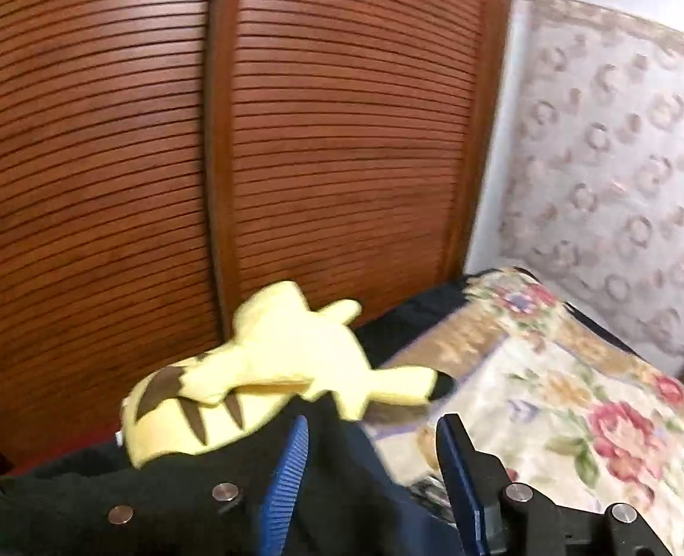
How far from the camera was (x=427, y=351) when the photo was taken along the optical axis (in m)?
0.773

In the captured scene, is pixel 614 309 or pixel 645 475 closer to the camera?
pixel 645 475

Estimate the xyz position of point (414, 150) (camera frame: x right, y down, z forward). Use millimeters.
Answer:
(179, -334, 899)

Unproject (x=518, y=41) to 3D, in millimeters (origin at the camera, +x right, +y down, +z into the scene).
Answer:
(807, -1200, 1365)

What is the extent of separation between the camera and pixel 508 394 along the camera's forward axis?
2.218ft

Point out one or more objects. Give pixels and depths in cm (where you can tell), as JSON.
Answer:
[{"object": "floral blanket", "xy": [611, 413], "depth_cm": 64.2}, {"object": "black garment", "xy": [168, 549]}]

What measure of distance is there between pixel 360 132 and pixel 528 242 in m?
1.259

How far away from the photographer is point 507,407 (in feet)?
2.113

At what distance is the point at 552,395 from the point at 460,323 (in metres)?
0.293

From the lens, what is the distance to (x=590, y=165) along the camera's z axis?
131.3cm

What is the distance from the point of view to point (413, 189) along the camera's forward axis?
0.957m

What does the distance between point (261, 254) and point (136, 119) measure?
0.387 m

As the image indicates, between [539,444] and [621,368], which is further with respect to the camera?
[621,368]

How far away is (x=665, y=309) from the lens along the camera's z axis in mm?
1119

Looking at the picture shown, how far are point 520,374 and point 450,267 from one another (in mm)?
556

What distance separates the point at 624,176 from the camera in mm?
1192

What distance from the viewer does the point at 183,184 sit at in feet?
2.069

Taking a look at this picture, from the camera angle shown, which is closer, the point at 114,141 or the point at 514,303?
the point at 114,141
